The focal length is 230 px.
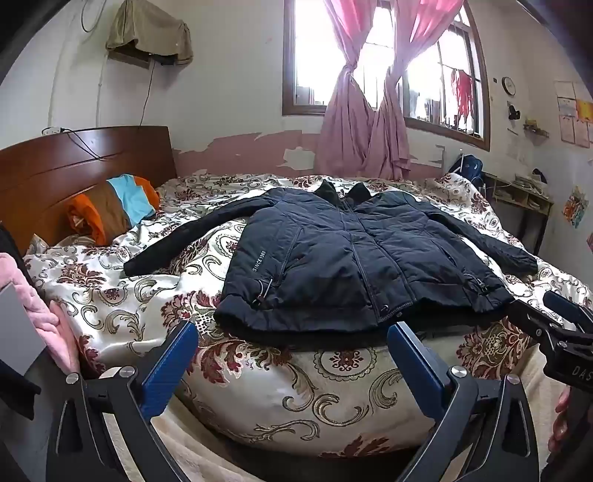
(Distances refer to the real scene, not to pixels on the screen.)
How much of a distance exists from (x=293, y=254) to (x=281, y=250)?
27 millimetres

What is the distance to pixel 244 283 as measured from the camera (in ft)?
1.069

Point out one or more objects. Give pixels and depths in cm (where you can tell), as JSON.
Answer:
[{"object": "dark navy padded jacket", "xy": [345, 260], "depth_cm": 37.1}, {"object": "desk", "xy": [519, 197]}, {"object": "wooden headboard", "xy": [74, 167]}, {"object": "pink fluffy cloth", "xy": [41, 312]}]

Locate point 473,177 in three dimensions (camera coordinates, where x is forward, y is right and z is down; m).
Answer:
(1.134, 1.240, -0.560)

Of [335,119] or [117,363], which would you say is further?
[335,119]

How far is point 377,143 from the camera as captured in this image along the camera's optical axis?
134.1cm

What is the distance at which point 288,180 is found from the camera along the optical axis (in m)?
1.265

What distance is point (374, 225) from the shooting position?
60.5cm

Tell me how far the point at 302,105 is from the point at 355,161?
54.5 cm

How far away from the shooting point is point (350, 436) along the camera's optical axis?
0.215 metres

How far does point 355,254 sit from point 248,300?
222 millimetres

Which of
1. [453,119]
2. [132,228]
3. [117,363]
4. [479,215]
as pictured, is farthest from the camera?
[453,119]

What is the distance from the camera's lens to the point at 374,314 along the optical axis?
28.1cm

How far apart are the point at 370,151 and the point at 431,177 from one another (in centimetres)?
56.0

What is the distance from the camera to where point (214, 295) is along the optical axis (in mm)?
329

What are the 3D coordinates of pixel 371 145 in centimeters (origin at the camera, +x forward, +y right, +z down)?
(135.2, 53.4, -76.6)

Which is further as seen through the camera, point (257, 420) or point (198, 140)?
point (198, 140)

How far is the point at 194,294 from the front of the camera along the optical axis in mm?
321
